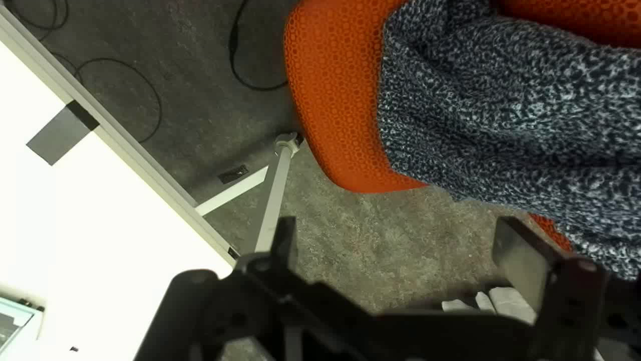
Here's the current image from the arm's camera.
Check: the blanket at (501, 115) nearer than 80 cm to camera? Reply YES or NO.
YES

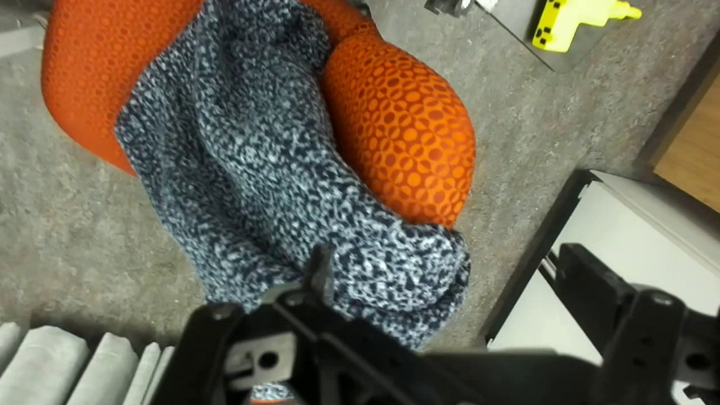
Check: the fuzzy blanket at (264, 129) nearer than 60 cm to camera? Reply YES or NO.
YES

